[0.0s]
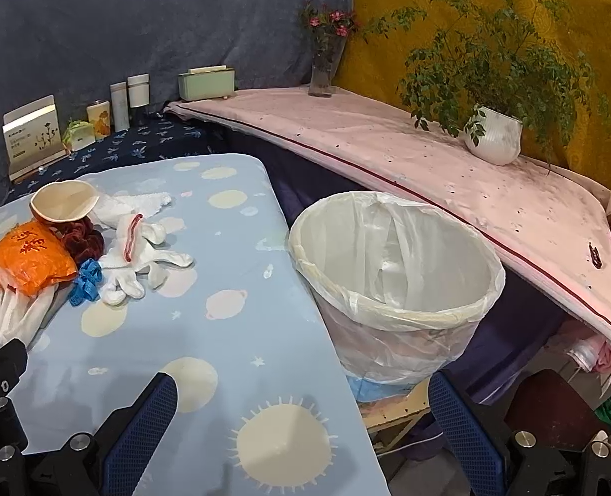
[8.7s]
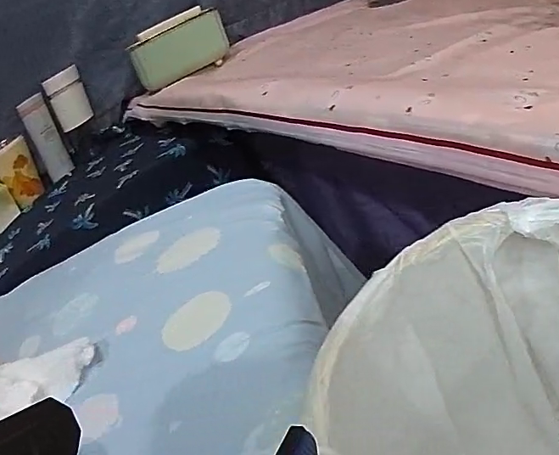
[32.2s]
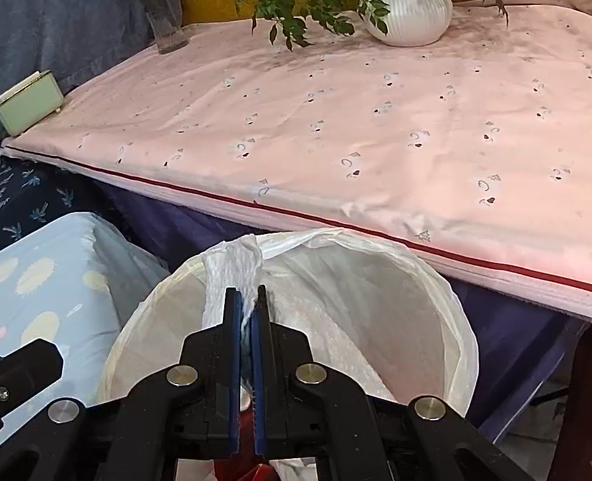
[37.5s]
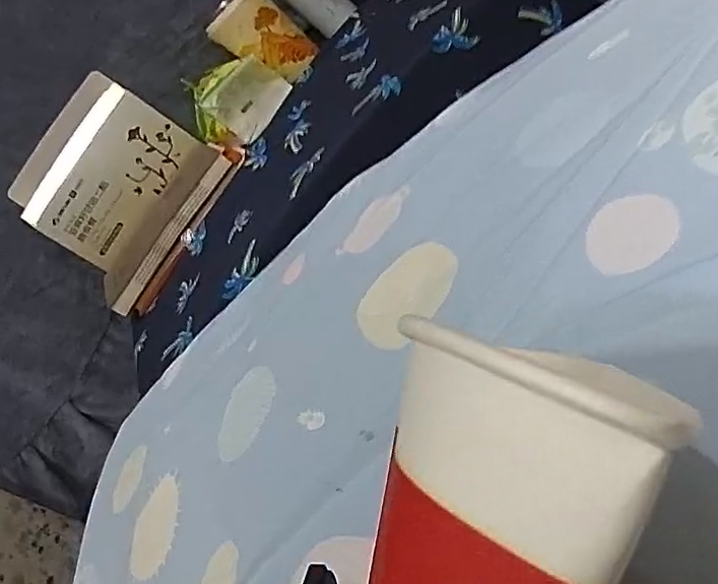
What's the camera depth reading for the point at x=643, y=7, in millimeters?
232mm.
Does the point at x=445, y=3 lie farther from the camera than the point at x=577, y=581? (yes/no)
Yes.
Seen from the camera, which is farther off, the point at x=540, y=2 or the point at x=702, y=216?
The point at x=540, y=2.
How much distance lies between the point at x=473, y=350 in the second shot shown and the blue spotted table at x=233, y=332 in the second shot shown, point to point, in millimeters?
156mm.
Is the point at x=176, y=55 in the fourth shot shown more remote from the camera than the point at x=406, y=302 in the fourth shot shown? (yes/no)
Yes.
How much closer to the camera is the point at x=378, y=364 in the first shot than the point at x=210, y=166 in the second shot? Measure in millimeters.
616mm.
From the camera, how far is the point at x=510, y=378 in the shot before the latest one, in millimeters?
505mm.
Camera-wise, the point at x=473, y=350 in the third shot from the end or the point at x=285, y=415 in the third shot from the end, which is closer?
The point at x=285, y=415 in the third shot from the end.
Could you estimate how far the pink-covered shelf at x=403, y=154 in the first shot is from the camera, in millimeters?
584mm.
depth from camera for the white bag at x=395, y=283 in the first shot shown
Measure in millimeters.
490mm.
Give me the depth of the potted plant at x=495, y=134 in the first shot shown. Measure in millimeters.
618mm.
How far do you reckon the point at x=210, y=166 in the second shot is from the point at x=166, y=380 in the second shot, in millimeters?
618mm.
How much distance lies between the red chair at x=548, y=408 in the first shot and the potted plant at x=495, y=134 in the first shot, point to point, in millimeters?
637mm.
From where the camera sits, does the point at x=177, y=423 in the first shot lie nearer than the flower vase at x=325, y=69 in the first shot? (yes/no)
Yes.
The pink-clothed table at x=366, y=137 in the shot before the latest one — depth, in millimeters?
366mm.
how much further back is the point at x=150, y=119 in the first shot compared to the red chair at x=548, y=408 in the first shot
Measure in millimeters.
595mm.
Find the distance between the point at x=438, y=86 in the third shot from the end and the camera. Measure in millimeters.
444mm.
